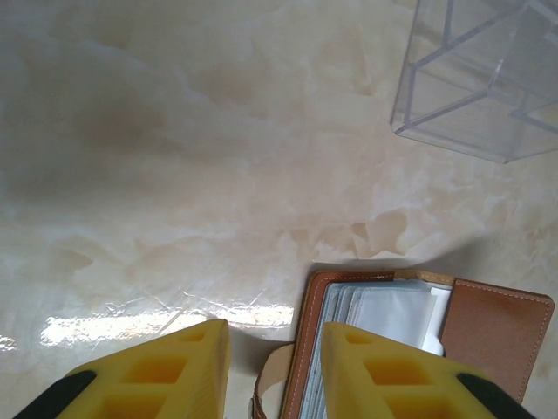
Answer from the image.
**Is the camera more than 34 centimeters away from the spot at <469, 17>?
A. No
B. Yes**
A.

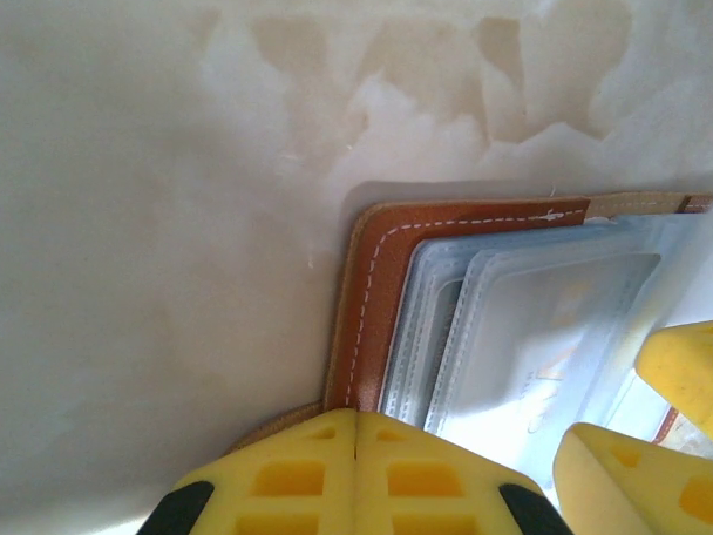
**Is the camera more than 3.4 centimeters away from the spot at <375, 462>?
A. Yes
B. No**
A.

